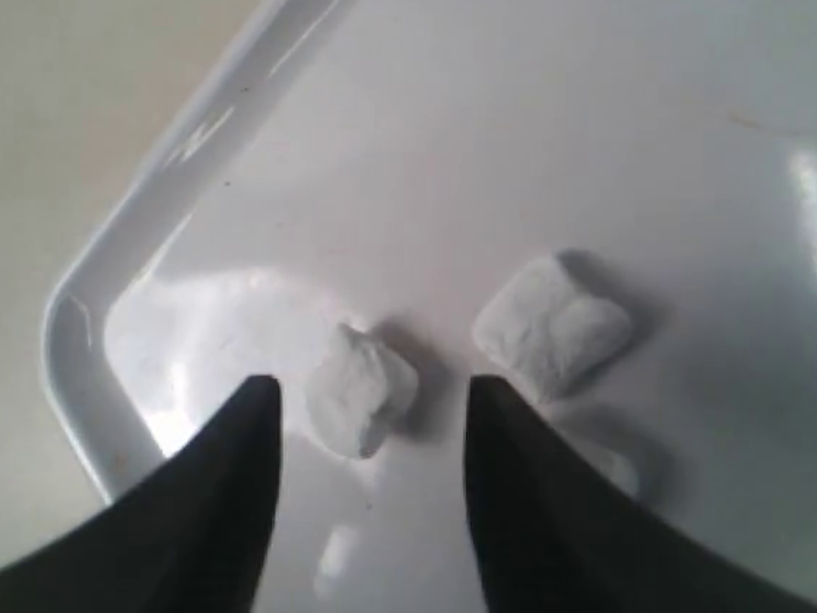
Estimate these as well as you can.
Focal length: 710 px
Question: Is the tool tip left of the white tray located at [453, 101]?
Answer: Yes.

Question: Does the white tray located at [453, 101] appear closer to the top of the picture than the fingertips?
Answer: Yes.

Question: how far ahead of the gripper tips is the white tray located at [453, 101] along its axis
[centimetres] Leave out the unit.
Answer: 8

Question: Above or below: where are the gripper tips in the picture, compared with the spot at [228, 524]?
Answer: Above.

